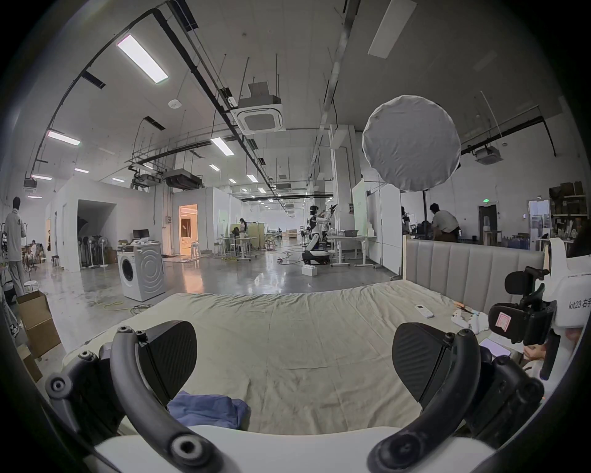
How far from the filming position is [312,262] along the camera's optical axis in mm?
4513

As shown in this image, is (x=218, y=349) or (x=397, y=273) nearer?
(x=218, y=349)

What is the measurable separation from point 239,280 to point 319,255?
2.076m

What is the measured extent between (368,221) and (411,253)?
3.034 m

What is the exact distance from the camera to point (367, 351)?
21.33 inches

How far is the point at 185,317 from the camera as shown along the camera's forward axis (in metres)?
0.816

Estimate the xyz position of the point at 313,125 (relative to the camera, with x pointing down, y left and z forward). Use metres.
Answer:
(-4.336, -0.668, 5.873)

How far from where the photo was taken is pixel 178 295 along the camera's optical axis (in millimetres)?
1178

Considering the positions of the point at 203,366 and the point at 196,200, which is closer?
the point at 203,366

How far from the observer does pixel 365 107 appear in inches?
177.03

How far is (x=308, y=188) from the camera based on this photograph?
7.815 meters

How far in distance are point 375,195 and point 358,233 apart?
1138 mm

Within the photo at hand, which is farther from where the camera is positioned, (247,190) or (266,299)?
(247,190)

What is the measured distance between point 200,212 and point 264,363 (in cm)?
750.1

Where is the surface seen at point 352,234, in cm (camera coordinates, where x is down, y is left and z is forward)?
(-7.0, -142.5, 423.4)

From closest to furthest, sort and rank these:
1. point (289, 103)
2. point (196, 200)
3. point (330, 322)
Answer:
point (330, 322), point (289, 103), point (196, 200)

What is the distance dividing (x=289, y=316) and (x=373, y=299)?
556 mm

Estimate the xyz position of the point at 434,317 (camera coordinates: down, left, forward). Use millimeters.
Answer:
(410, -708, 647)

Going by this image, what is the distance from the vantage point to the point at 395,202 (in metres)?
2.821

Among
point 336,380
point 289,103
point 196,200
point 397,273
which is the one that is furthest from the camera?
point 196,200

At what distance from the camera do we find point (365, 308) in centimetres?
91.1

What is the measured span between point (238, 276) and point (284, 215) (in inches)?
169.31

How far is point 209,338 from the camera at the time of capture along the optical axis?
0.649 meters
